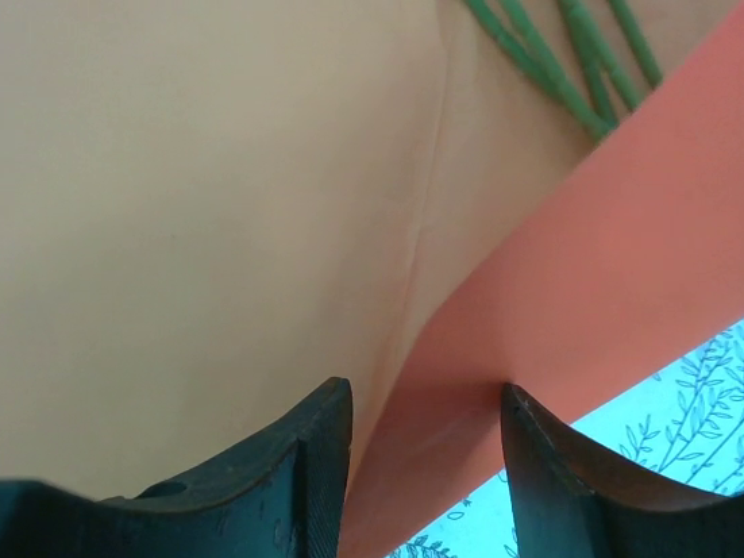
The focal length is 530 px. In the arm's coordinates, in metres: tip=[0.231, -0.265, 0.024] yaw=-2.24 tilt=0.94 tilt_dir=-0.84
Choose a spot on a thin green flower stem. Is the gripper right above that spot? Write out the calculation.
Thin green flower stem: pixel (633, 34)
Spot straight below the gripper: (422, 391)
Error right in the image ≈ 0.075 m
Error up in the image ≈ 0.119 m
Image right, in the arm's axes = (cos(yaw), sin(yaw)) = (cos(-2.24), sin(-2.24)) = (-0.620, -0.784)
Image up, in the arm's axes = (-sin(yaw), cos(yaw)) = (0.784, -0.620)
Move = error right * image right + error up * image up = 0.075 * (-0.620, -0.784) + 0.119 * (0.784, -0.620) = (0.047, -0.133) m
New position = tip + move = (0.231, -0.265) + (0.047, -0.133) = (0.278, -0.398) m
Distance to move = sqrt(0.047^2 + (-0.133)^2) = 0.141 m
Lined up (within 0.02 m)? 0.141 >= 0.02, so no
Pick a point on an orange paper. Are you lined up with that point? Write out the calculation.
Orange paper: pixel (655, 208)
Spot straight below the gripper: (422, 391)
Error right in the image ≈ 0.072 m
Error up in the image ≈ 0.056 m
Image right, in the arm's axes = (cos(yaw), sin(yaw)) = (cos(-2.24), sin(-2.24)) = (-0.620, -0.784)
Image up, in the arm's axes = (-sin(yaw), cos(yaw)) = (0.784, -0.620)
Move = error right * image right + error up * image up = 0.072 * (-0.620, -0.784) + 0.056 * (0.784, -0.620) = (-0.001, -0.091) m
New position = tip + move = (0.231, -0.265) + (-0.001, -0.091) = (0.230, -0.356) m
Distance to move = sqrt((-0.001)^2 + (-0.091)^2) = 0.091 m
Lined up (within 0.02 m)? 0.091 >= 0.02, so no
